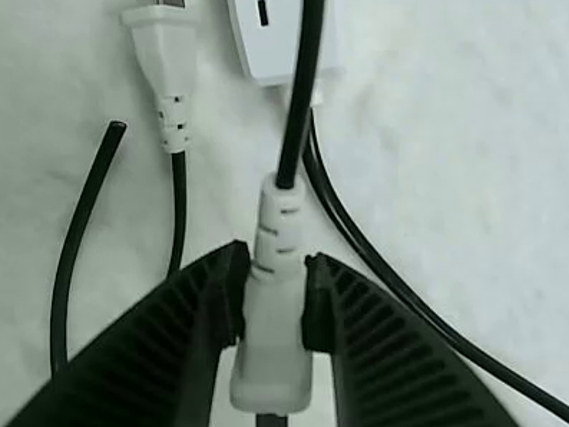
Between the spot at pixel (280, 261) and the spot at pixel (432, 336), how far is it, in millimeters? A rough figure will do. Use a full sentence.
Measured in 3D, the distance from the spot at pixel (432, 336) to the spot at pixel (280, 261) is 32 millimeters.
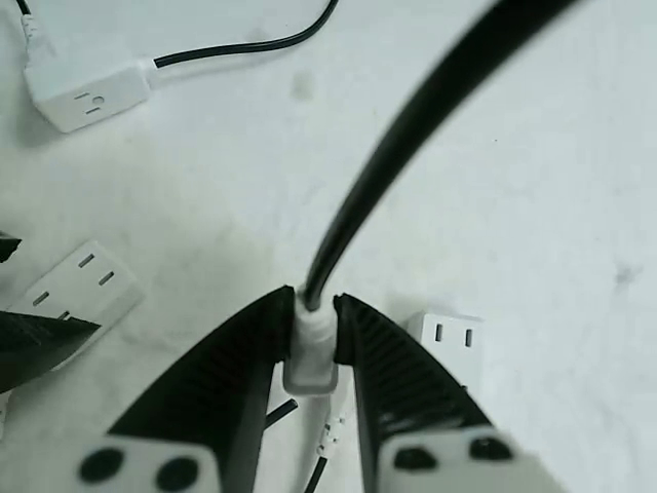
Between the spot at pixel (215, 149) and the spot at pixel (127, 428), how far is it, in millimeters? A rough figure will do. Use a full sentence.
Measured in 3D, the distance from the spot at pixel (127, 428) to the spot at pixel (215, 149) is 171 millimeters.
